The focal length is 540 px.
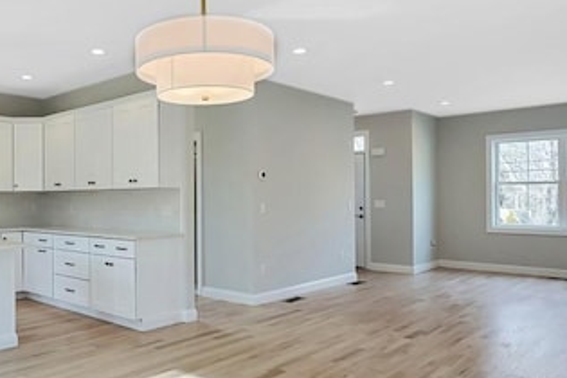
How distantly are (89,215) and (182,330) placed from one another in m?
2.28

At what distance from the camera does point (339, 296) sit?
6.86 metres

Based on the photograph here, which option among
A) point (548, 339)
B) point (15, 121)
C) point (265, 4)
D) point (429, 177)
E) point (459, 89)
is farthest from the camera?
point (429, 177)

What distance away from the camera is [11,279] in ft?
13.7

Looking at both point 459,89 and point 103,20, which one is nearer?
point 103,20

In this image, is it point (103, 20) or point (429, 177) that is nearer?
point (103, 20)

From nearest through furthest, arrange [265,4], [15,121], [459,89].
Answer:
1. [265,4]
2. [15,121]
3. [459,89]

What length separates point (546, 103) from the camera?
28.7 ft

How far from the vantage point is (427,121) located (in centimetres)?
954

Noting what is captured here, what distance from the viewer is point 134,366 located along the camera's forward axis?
3.87 meters

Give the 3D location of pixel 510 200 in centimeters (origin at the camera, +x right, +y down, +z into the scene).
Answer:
(347, 19, 933)

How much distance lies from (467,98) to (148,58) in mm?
6760

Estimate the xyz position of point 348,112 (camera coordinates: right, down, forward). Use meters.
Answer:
(0.85, -1.09, 7.99)

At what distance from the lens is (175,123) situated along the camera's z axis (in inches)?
208

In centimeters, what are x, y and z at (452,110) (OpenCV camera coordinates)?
(257, -124, 918)

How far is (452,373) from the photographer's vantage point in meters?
4.09

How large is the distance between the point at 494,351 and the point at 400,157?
4.74 meters

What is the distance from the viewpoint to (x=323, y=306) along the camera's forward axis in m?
6.19

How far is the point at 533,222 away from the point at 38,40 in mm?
7780

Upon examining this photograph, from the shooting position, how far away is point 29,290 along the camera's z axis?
236 inches

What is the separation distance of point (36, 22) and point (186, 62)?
254 cm

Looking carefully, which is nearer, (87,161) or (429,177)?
(87,161)

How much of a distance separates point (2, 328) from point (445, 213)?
7.58m
